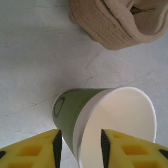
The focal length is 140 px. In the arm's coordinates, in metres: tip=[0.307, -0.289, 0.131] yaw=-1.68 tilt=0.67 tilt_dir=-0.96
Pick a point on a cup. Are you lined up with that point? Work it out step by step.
Cup: at (120, 120)
Spot straight below the gripper: (79, 135)
Error right in the picture ≈ 0.078 m
Error up in the picture ≈ -0.011 m, after correcting for the viewing angle (in raw pixels, the point is above the landing spot)
Picture right, in the arm's axes = (cos(yaw), sin(yaw)) = (cos(-1.68), sin(-1.68)) = (-0.109, -0.994)
Picture up, in the arm's axes = (-sin(yaw), cos(yaw)) = (0.994, -0.109)
Move = error right × picture right + error up × picture up = 0.078 × (-0.109, -0.994) + (-0.011) × (0.994, -0.109) = (-0.019, -0.076) m
New position = tip + move = (0.307, -0.289) + (-0.019, -0.076) = (0.288, -0.365) m
Length of the move = √((-0.019)² + (-0.076)²) = 0.078 m
Lined up (within 0.02 m)? 0.078 ≥ 0.02, so no
